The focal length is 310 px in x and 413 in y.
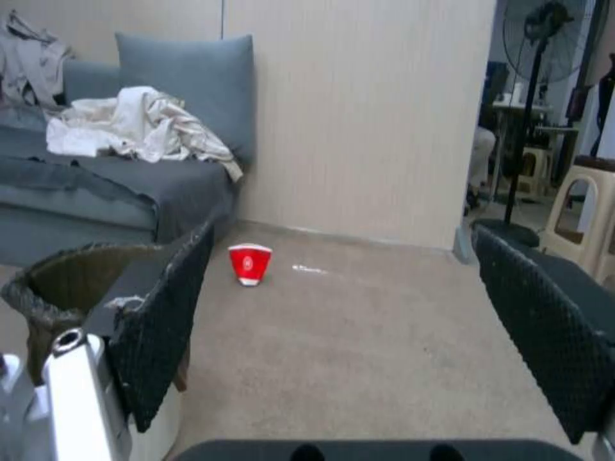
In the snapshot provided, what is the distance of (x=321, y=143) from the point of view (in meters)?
1.555

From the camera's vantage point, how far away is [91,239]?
3.197 feet

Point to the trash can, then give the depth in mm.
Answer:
(70, 282), 535 mm

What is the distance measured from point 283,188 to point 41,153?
3.147ft

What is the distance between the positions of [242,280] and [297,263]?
0.276 m

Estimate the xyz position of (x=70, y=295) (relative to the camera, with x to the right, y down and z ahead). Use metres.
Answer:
(-0.408, 0.076, 0.535)

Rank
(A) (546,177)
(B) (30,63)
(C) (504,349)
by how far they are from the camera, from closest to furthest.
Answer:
(C) (504,349), (B) (30,63), (A) (546,177)

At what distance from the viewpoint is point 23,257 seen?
1.032 meters

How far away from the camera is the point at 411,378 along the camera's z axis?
2.554 ft

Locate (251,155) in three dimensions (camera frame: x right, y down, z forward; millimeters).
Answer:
(-278, -299, 1543)

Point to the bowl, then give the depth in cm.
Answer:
(249, 262), 108.8 cm

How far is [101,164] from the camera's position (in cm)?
98.8

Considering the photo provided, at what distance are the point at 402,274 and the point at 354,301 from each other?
33.5 cm

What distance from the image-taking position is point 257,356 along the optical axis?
78.8cm

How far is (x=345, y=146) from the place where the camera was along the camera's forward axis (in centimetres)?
154.4

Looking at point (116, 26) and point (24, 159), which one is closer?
point (24, 159)

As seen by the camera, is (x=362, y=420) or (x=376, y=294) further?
(x=376, y=294)

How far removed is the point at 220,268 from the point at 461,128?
1189mm

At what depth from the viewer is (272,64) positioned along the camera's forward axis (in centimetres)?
150.4
